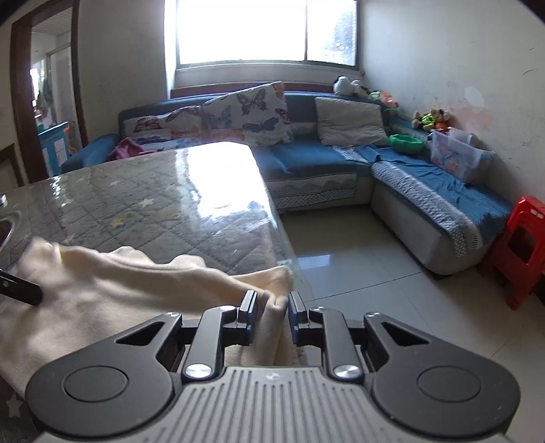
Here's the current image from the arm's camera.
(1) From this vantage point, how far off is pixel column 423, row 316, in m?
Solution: 0.906 m
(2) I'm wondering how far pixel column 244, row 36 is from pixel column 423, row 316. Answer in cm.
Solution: 279.4 cm
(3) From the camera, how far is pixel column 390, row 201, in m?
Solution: 1.327 m
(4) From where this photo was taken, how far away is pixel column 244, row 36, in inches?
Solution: 78.0 in
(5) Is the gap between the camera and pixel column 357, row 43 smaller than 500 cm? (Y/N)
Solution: Y
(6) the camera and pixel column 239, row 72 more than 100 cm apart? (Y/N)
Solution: Y
